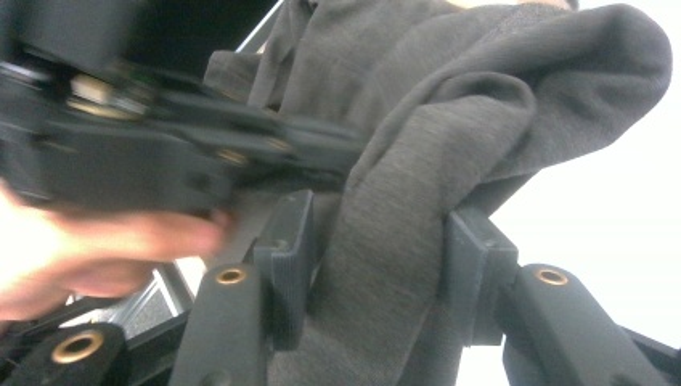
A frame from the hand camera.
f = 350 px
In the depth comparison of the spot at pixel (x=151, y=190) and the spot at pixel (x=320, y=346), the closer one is the spot at pixel (x=320, y=346).
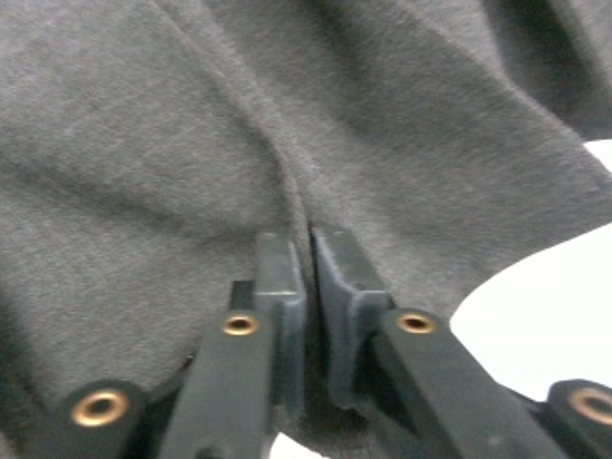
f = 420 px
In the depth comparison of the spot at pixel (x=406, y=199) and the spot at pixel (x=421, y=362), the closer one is the spot at pixel (x=421, y=362).
